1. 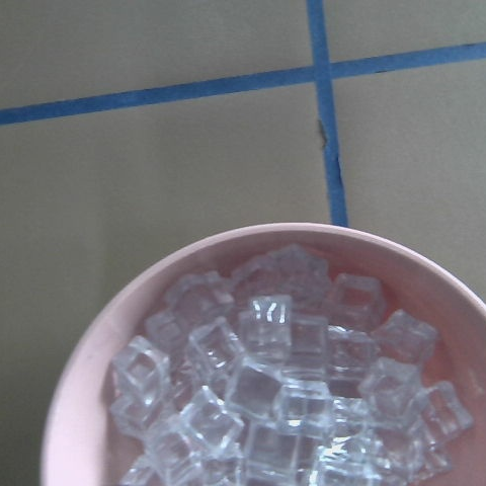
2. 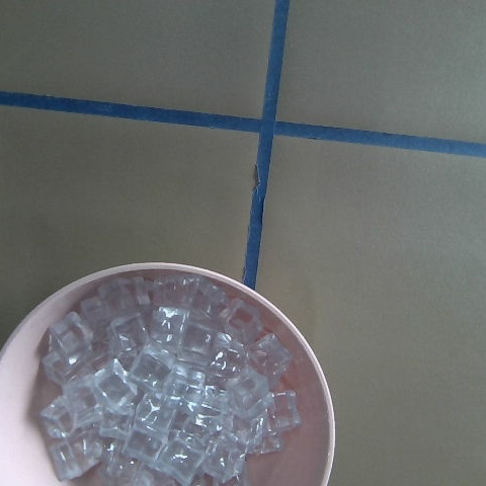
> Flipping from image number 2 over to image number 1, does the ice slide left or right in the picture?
right
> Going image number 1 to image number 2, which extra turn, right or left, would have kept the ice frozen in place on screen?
left
